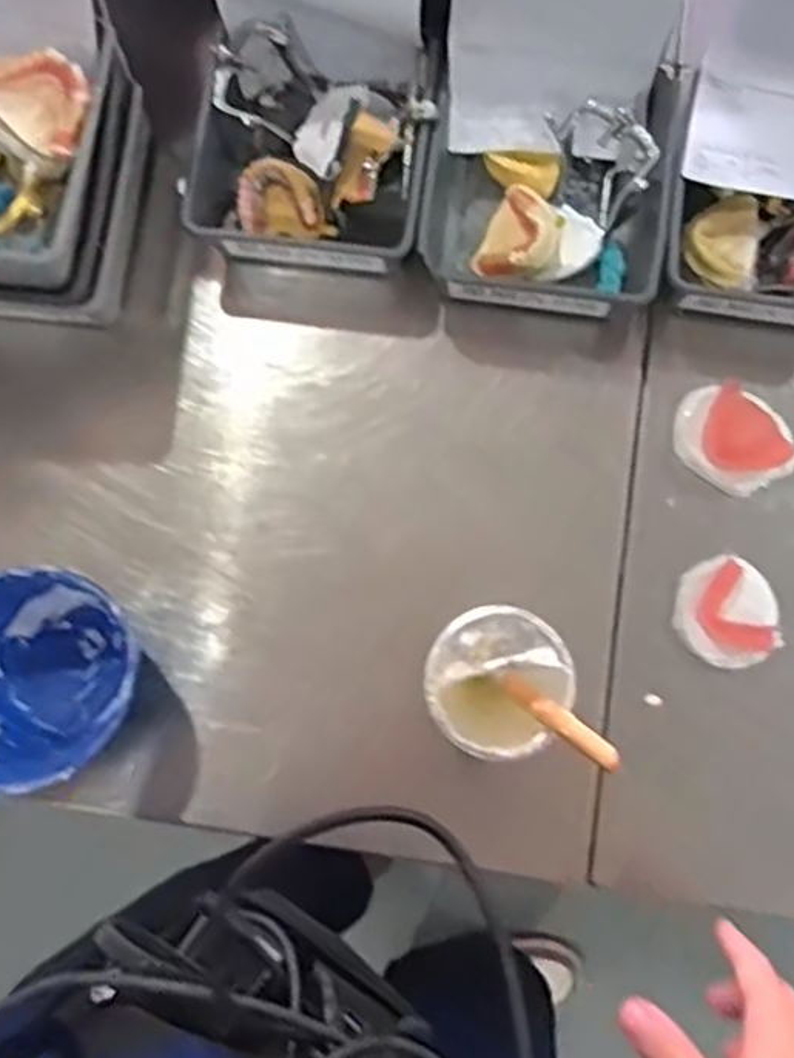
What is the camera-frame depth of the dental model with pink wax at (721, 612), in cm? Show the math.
Edge pixels: (729, 554), (729, 670)
Real size parallel to the image plane: about 7.9 cm
Apparent size = 670 - 554 = 116 px
Focal length: about 940 px
Depth = focal length * real size / apparent size = 940 * 7.9 / 116 = 64.0 cm
